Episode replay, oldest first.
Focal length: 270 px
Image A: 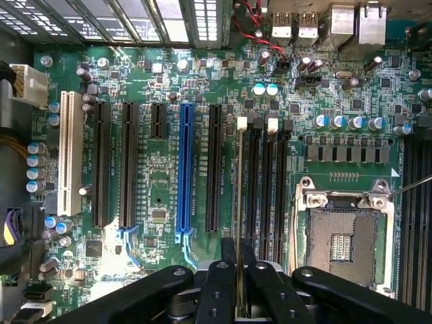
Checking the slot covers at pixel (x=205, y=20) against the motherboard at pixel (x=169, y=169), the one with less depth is the slot covers.
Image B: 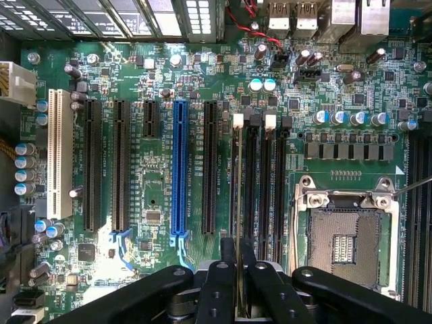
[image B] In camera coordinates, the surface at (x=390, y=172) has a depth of 18.6 centimeters.
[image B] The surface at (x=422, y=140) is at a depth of 18.1 centimeters.
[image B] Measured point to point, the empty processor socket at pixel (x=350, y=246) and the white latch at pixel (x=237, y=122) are 11.9 centimeters apart.
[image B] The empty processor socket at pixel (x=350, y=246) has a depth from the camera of 18.6 centimeters.
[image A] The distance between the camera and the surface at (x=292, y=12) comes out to 17.5 centimeters.
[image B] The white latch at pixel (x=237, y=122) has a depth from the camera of 16.9 centimeters.
